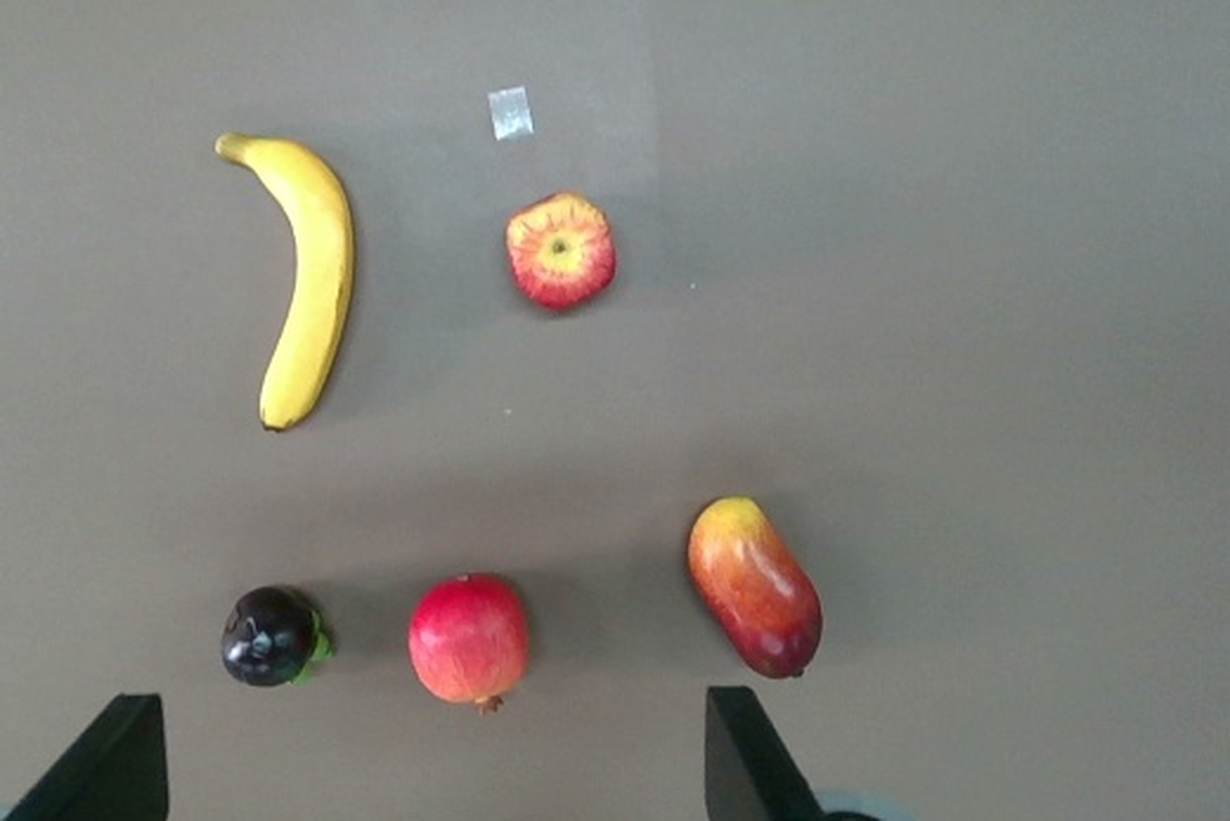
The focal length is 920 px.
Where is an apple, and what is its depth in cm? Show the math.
Pixel: (564, 254)
Opposite edges: (537, 201), (585, 298)
Size in pixels = sqrt((585 - 537)^2 + (298 - 201)^2) = 108 px
Real size ≈ 6.4 cm
Distance from the camera = focal length * real size / size in pixels = 920 * 6.4 / 108 = 54.5 cm
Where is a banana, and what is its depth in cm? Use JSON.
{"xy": [294, 176], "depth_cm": 56.6}
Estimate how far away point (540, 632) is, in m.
0.620
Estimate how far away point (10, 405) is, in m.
0.615
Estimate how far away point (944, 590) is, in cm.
60.6
